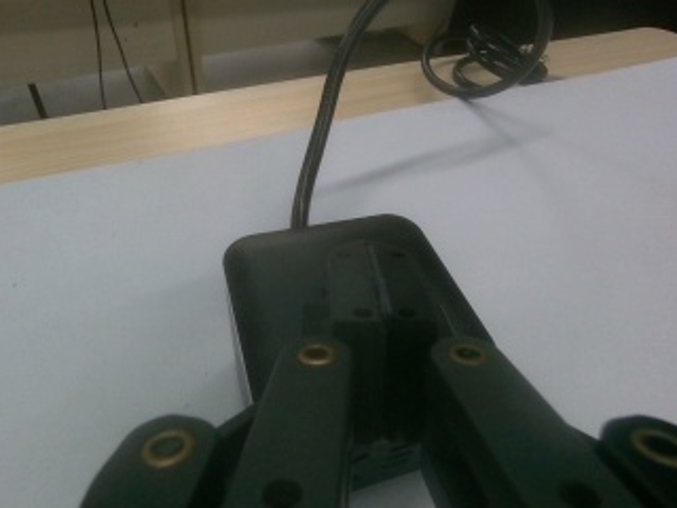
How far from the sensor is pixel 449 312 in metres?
0.097

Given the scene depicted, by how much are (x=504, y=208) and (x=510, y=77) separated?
9.8 centimetres

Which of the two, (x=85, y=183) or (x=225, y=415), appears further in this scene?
(x=85, y=183)

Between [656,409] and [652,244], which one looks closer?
[656,409]

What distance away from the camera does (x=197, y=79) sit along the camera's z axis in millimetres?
1322

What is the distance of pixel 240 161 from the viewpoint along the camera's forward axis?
0.252m

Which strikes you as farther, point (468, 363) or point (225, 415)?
point (225, 415)

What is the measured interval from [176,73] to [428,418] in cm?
142.5

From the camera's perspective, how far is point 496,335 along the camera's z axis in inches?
7.32

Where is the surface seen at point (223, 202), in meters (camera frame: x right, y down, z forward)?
(-0.058, -0.026, 0.227)

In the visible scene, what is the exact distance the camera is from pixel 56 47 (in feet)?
3.579

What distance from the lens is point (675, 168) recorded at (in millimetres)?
289

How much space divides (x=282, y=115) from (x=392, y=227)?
0.228 metres

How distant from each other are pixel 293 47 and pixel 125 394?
5.415 feet

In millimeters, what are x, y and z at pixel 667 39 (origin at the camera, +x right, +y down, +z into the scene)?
(353, -231, 503)

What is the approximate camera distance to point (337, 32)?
4.842ft

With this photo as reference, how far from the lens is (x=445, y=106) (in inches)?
12.37
